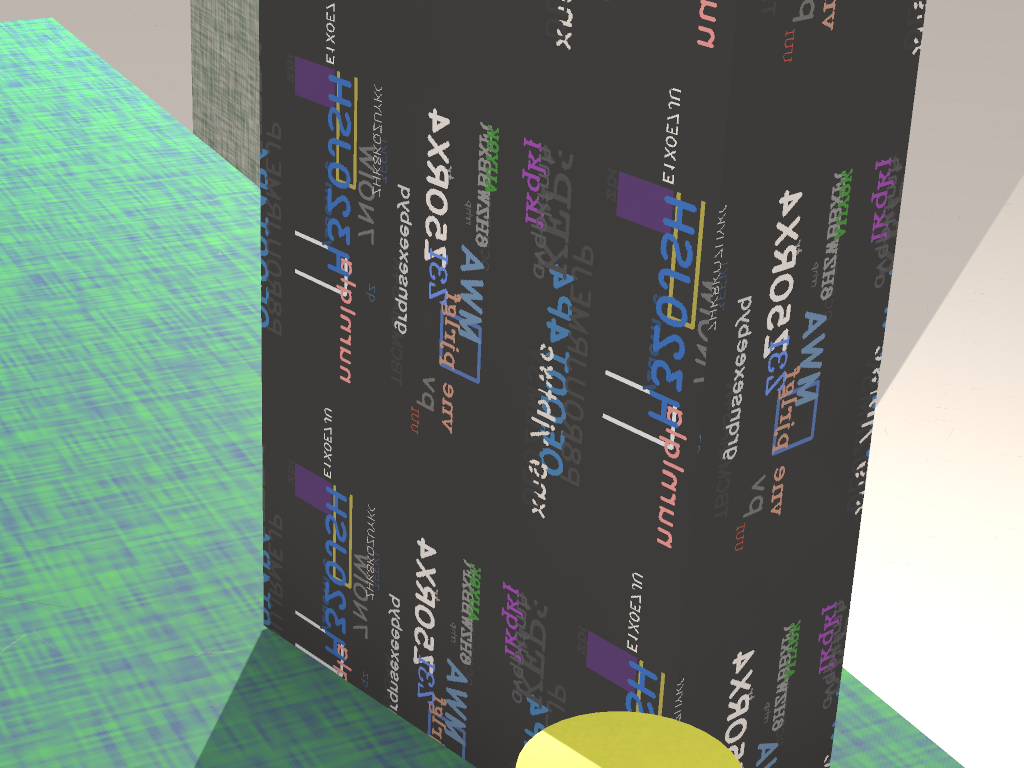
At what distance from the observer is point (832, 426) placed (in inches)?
17.71

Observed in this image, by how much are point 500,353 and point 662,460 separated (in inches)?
2.01

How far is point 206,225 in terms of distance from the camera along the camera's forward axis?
85.8 cm

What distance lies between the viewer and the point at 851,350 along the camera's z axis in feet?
1.461

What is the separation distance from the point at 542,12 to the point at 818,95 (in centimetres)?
5.9

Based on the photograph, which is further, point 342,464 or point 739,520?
point 342,464

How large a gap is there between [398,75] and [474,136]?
2.7cm

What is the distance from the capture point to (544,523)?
1.511 ft

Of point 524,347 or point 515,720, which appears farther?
point 515,720

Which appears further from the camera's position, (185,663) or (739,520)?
(185,663)

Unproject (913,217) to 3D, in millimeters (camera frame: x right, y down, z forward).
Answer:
(673, -279, 3414)

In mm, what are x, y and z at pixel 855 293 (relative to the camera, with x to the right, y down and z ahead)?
(74, -20, 439)

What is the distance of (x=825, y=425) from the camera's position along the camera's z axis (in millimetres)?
448

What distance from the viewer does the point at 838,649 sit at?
1.585ft

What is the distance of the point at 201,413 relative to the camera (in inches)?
27.06

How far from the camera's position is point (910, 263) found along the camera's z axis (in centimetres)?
320.8

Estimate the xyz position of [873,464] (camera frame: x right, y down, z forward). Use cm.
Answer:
(45.0, 10.0, 253.5)

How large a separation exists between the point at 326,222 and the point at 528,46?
8.9cm

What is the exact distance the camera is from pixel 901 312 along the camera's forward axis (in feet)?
9.884

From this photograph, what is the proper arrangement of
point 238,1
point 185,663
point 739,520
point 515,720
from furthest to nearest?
point 238,1
point 185,663
point 515,720
point 739,520

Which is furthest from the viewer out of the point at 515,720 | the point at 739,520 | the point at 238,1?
the point at 238,1

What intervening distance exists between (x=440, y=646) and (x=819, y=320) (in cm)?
13.3

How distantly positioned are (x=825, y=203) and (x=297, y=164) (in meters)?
0.140
